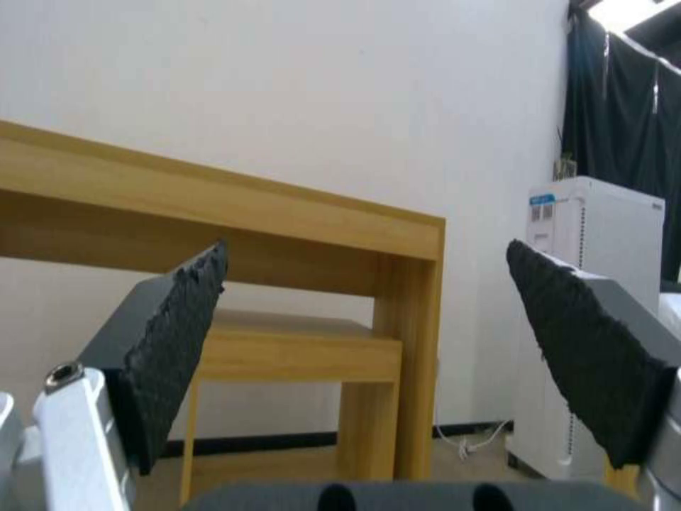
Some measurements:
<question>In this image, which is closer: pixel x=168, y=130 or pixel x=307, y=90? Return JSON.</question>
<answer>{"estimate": "pixel x=168, y=130"}</answer>
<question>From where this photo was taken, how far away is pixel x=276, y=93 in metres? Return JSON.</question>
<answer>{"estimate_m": 1.49}</answer>
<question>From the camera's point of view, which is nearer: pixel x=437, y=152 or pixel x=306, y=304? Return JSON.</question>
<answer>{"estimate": "pixel x=306, y=304"}</answer>
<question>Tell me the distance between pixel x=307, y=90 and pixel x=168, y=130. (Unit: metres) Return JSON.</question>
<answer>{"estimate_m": 0.59}</answer>
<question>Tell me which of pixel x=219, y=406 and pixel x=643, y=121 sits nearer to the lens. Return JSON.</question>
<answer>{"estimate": "pixel x=219, y=406"}</answer>
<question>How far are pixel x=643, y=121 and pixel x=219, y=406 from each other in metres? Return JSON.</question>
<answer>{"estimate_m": 2.90}</answer>
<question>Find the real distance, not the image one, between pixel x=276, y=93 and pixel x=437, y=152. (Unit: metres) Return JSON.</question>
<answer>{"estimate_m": 0.87}</answer>
